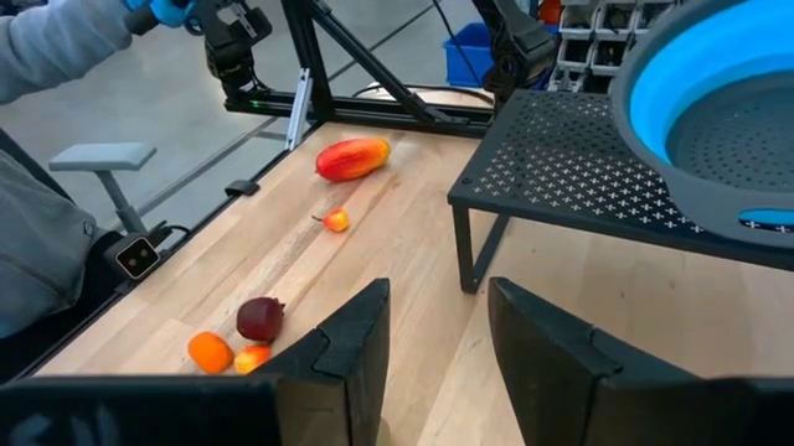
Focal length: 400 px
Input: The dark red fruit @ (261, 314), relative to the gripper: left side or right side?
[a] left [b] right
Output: a
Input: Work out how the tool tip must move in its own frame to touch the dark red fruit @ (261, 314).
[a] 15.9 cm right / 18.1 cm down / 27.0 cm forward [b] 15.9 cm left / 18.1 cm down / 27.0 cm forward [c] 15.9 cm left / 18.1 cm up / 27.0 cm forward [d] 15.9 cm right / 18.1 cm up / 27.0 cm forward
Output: b
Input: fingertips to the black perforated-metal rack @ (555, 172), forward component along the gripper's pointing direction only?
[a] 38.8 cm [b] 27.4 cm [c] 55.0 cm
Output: b
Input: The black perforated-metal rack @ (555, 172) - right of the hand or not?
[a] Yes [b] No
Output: a
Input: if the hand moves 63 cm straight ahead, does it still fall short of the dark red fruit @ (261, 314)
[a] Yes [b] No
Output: b
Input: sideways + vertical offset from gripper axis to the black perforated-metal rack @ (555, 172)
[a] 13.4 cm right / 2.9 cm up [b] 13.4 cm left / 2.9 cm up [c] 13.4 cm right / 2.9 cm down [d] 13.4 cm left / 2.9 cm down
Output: c
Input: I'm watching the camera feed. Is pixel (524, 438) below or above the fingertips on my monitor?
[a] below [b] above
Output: a
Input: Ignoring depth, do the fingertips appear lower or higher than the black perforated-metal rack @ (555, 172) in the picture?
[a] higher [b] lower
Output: b
